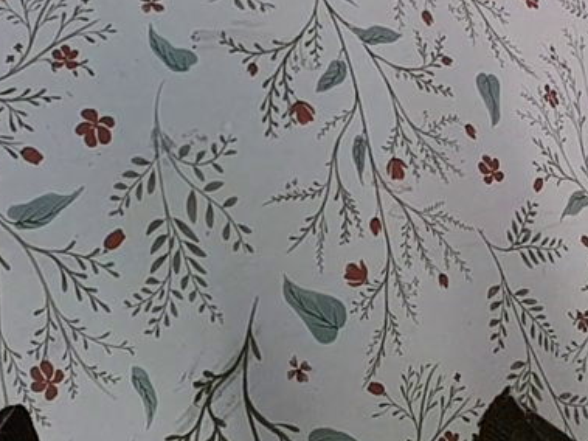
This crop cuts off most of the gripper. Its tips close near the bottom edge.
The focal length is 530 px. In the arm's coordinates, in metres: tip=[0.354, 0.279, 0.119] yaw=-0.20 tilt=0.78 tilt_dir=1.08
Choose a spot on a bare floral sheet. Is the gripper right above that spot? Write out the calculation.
Bare floral sheet: pixel (221, 135)
Where the gripper would land: (182, 382)
Gap right in the picture ≈ 0.017 m
Gap up in the picture ≈ 0.103 m
Picture right, in the arm's axes = (cos(yaw), sin(yaw)) = (cos(-0.20), sin(-0.20)) = (0.980, -0.199)
Picture up, in the arm's axes = (-sin(yaw), cos(yaw)) = (0.199, 0.980)
Move = gap right * picture right + gap up * picture up = 0.017 * (0.980, -0.199) + 0.103 * (0.199, 0.980) = (0.037, 0.098) m
Goal = tip + move = (0.354, 0.279) + (0.037, 0.098) = (0.391, 0.377) m
Distance to move = sqrt(0.037^2 + 0.098^2) = 0.105 m
Lined up (within 0.02 m)? 0.105 >= 0.02, so no
